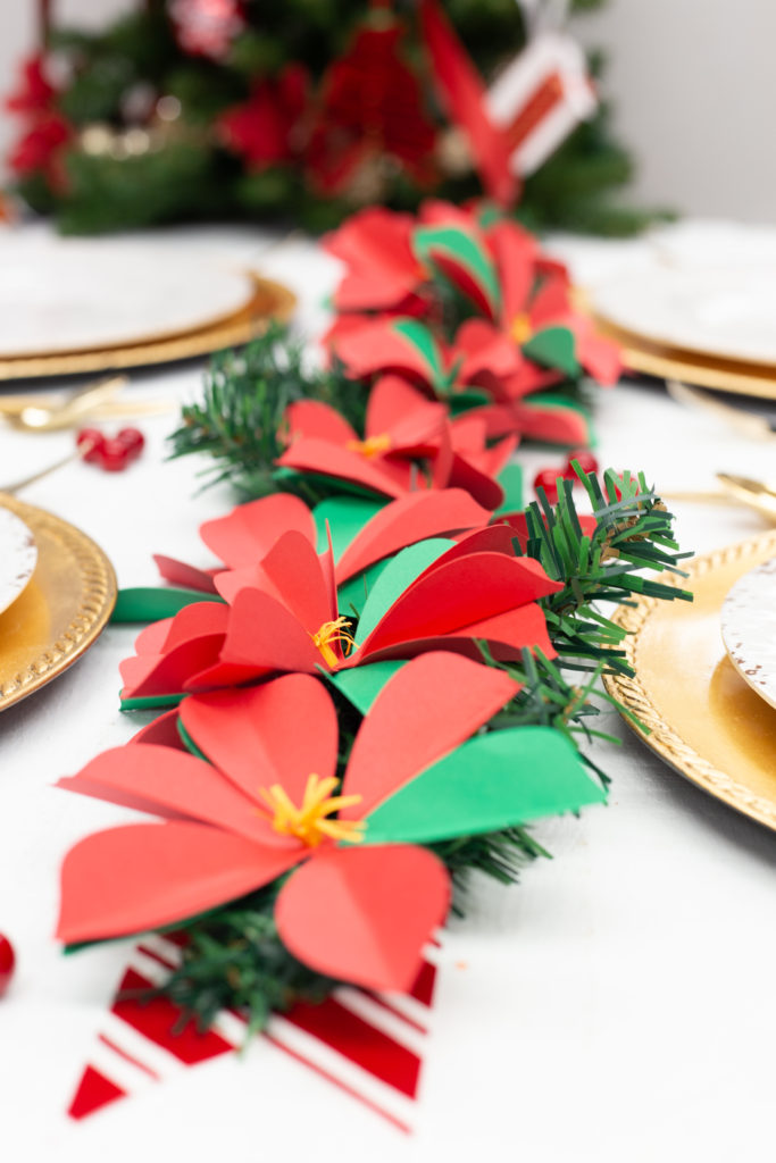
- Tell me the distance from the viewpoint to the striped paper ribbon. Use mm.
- 575 mm
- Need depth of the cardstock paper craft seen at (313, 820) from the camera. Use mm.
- 588 mm
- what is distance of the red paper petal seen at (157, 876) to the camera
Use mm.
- 572 mm
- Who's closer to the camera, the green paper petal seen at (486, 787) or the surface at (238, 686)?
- The green paper petal seen at (486, 787)
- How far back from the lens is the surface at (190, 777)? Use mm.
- 617 mm
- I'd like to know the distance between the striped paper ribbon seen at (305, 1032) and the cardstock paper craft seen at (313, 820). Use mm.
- 77 mm
